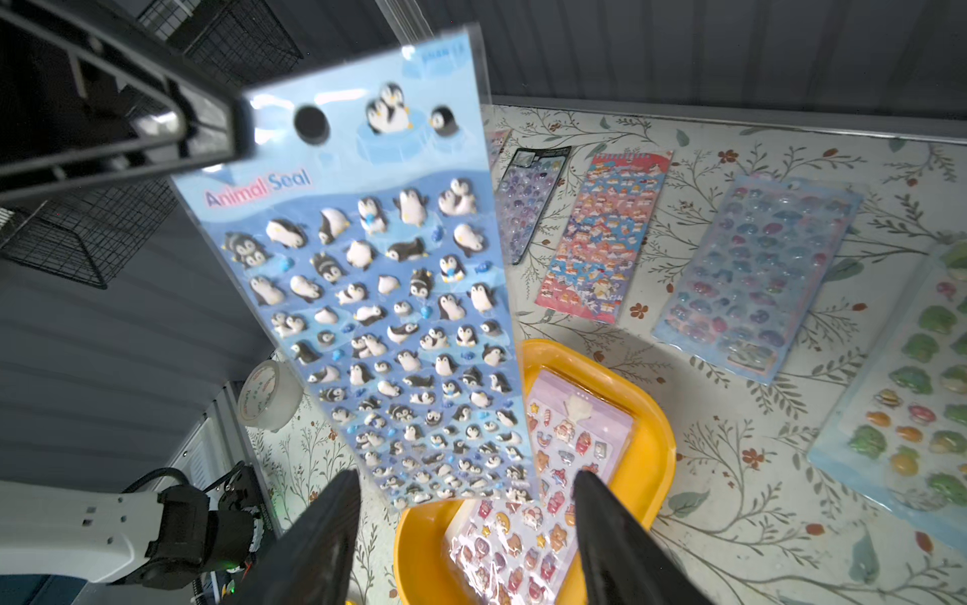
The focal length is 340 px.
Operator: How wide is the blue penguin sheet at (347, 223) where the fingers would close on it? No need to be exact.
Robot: Around 8 cm
